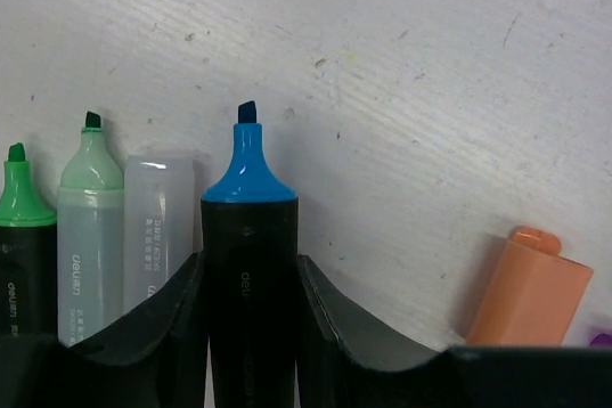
the blue pen at (x=247, y=255) offset left or right: left 0.001 m
gripper tip distance to the orange cap at (x=529, y=287): 0.083 m
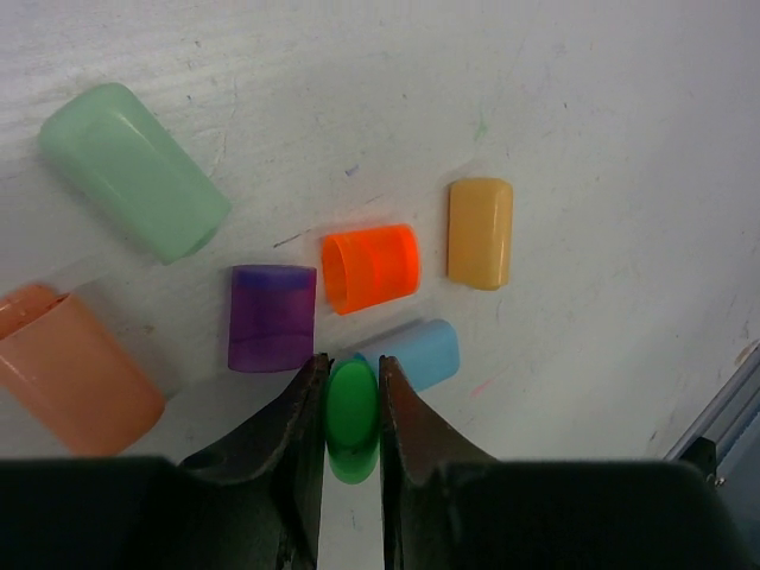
the yellow cap at (x=481, y=233) offset left or right: right 0.044 m
gripper tip distance to the orange cap at (x=372, y=267): 0.032 m
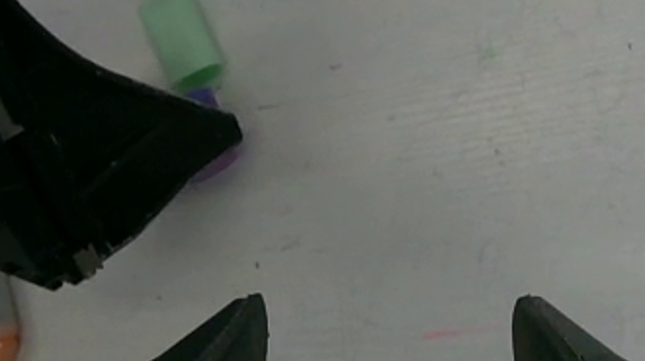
the green cap at (x=182, y=36) offset left or right: left 0.085 m
